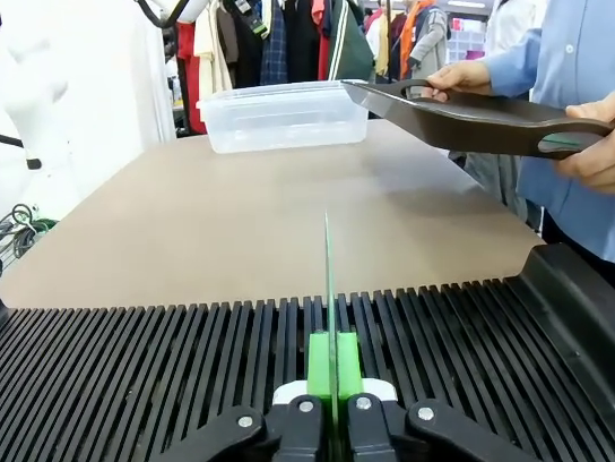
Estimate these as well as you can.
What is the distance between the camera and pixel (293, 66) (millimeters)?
Somewhere near 1783 millimeters.
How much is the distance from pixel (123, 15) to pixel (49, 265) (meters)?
About 1.714 meters.
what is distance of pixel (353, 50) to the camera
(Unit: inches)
Estimated at 67.8 inches.
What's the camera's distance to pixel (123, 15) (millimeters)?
1609 millimeters.
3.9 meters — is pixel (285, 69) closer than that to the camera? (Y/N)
Y
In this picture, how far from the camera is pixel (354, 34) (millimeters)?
1713 millimeters.
